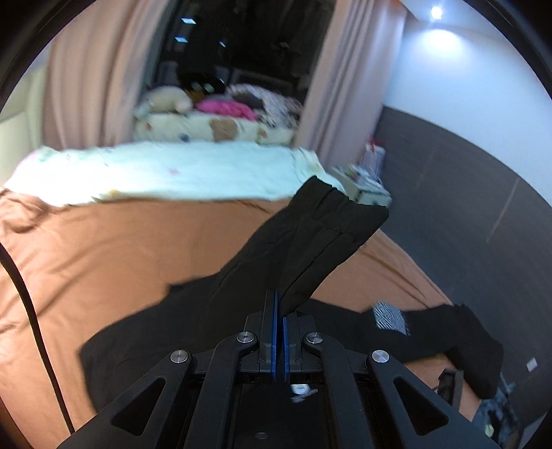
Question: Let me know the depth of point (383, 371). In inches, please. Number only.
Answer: 2.2

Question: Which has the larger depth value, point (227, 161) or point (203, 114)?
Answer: point (203, 114)

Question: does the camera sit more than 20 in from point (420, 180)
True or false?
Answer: true

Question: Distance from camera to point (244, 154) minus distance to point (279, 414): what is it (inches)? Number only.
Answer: 30.8

